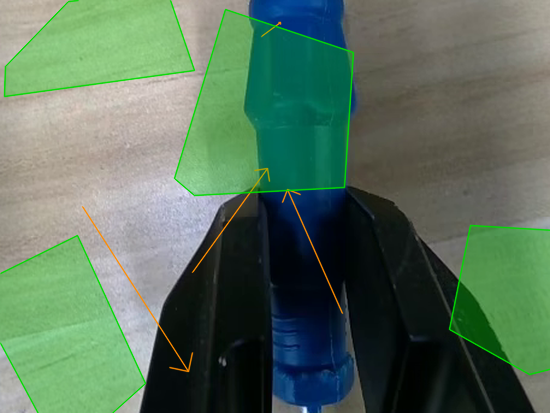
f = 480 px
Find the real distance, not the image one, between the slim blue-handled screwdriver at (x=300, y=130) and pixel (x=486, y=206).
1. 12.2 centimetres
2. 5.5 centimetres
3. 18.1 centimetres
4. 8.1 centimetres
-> 2.
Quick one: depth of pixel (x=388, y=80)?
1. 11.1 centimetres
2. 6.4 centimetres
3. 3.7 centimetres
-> 1.
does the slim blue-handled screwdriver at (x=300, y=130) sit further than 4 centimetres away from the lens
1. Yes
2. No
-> 1.
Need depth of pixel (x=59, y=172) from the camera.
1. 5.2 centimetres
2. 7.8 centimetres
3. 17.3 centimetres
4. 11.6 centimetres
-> 4.
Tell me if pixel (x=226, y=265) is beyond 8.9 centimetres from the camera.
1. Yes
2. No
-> 2.
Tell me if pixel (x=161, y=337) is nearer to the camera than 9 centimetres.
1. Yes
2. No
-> 1.
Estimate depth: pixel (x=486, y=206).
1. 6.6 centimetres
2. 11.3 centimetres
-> 2.
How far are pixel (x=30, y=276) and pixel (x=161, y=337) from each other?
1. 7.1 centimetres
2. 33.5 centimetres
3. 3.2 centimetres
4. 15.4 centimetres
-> 1.
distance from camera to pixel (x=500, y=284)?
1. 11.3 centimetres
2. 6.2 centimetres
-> 1.
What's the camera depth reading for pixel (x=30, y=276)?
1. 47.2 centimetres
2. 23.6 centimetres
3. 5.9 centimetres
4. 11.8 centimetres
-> 4.
